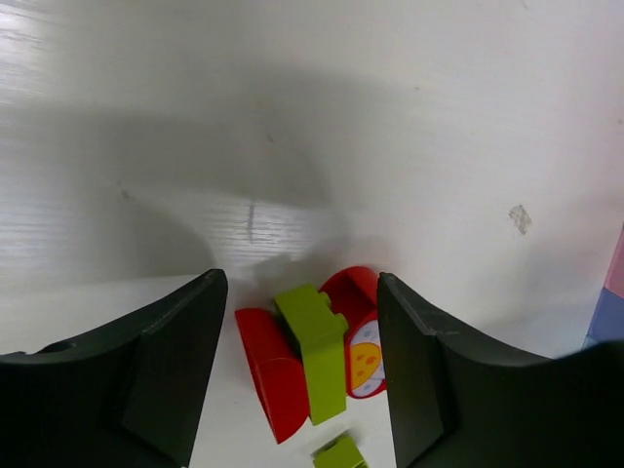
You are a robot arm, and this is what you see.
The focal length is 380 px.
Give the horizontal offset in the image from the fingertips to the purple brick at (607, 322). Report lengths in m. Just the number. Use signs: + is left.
-0.292
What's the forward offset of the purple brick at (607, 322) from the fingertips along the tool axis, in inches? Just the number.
3.6
